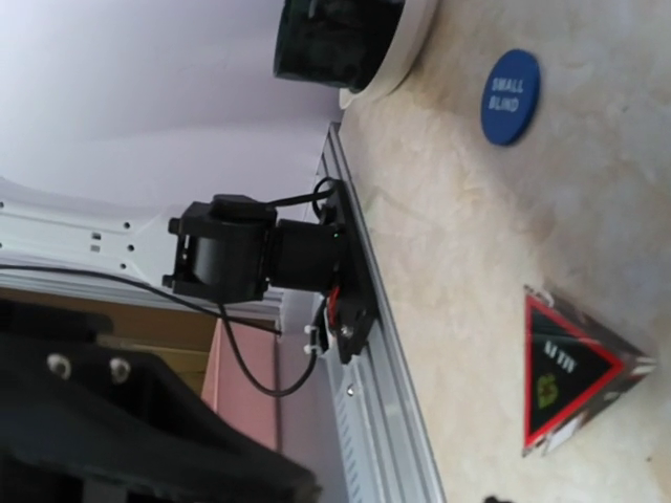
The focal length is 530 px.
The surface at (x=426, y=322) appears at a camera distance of 31.7 centimeters.
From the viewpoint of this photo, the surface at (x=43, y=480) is 12.7 centimeters away.
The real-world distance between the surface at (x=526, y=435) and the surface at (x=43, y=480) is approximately 16.6 centimeters.
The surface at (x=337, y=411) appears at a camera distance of 46.0 centimeters.
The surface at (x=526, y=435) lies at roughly 19.3 centimeters from the camera.
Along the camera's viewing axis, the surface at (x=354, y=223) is 47.6 centimeters out.
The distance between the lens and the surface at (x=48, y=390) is 9.6 centimeters.
